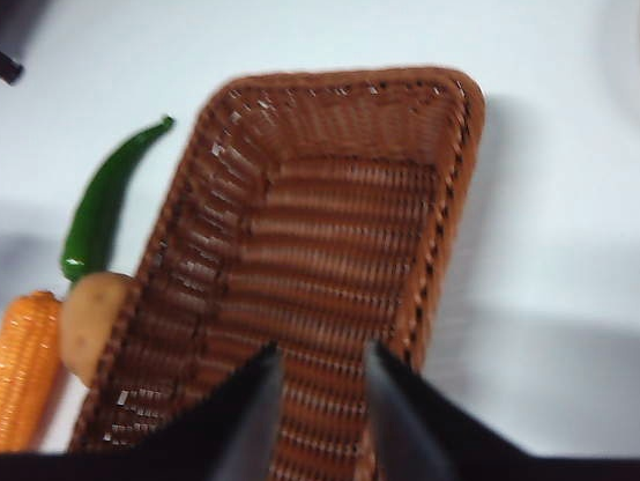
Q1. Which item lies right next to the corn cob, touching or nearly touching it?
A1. A round, tan potato-like item

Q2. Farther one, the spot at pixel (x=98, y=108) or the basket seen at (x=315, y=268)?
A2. the spot at pixel (x=98, y=108)

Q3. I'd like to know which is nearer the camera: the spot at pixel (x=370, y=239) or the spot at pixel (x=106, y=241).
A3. the spot at pixel (x=370, y=239)

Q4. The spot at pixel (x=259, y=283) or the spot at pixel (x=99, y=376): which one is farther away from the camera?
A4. the spot at pixel (x=259, y=283)

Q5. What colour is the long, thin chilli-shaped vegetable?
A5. Green

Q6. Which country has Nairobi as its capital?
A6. Kenya

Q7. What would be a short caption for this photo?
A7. Gripper over an empty wicker basket

